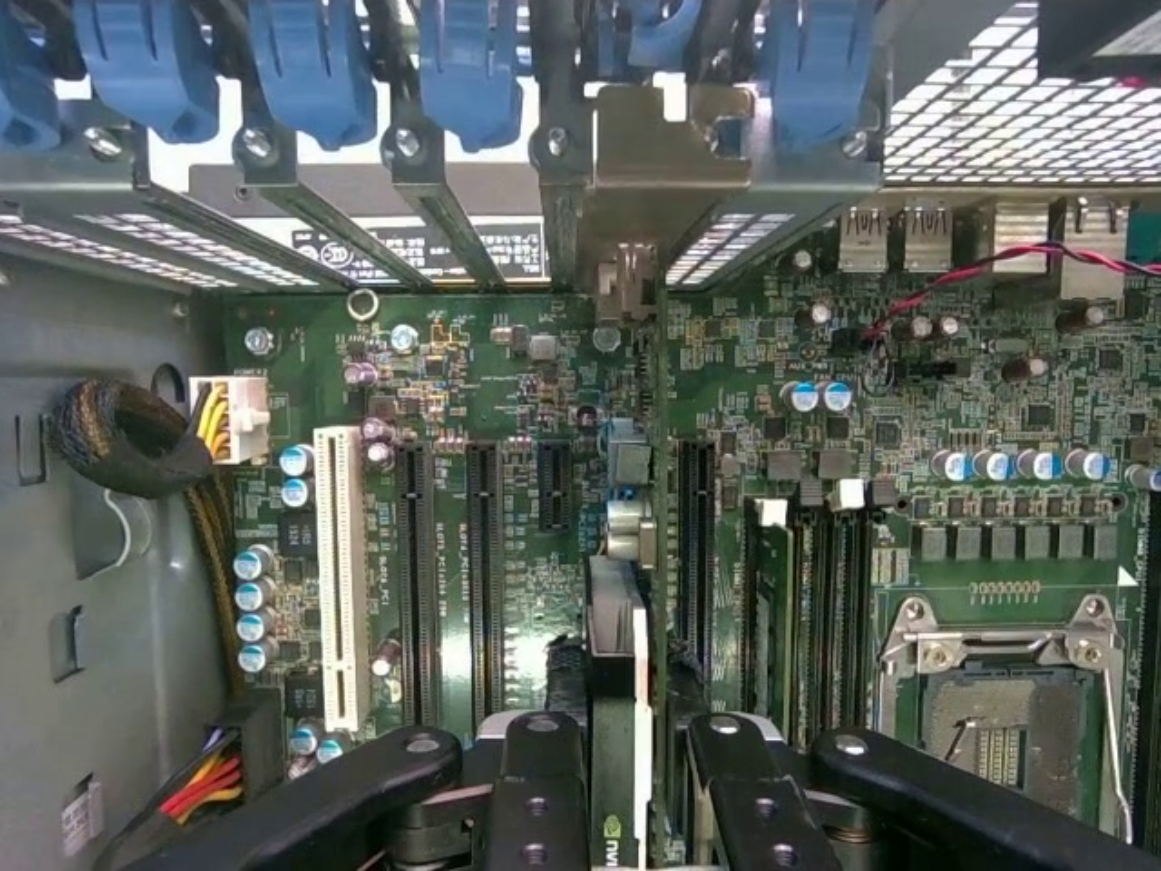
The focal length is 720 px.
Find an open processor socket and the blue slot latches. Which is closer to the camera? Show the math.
Open processor socket: at (989, 699), depth ≈ 21.5 cm
Blue slot latches: at (309, 71), depth ≈ 8.2 cm
Depths: 8.2 < 21.5
Closer: blue slot latches
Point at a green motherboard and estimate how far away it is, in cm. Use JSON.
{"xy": [906, 416], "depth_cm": 21.0}
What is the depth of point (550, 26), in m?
0.09
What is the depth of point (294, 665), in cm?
21.0
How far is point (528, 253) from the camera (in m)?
0.20
